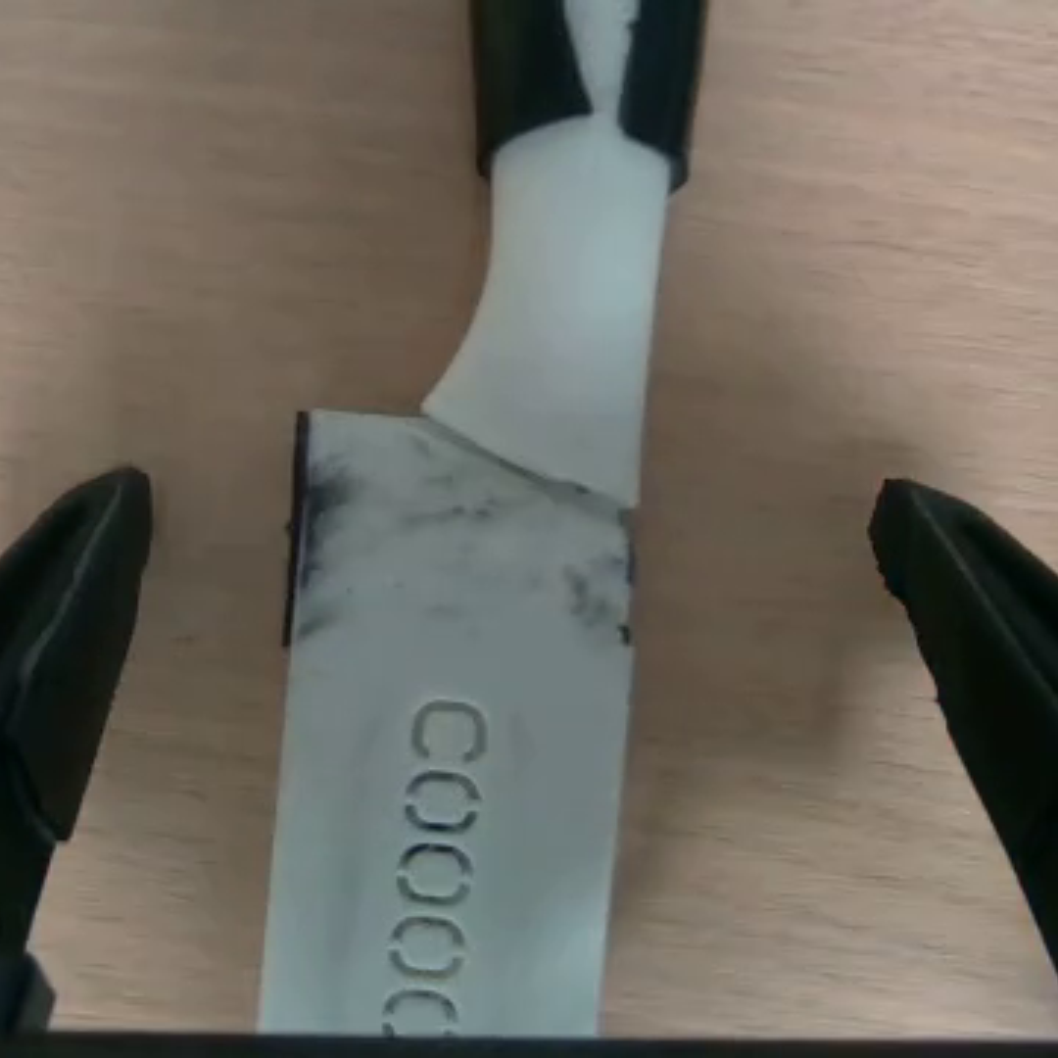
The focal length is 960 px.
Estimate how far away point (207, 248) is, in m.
0.15
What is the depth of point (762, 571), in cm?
15.3
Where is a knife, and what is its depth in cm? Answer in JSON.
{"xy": [459, 768], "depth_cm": 12.6}
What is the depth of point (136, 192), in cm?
15.0
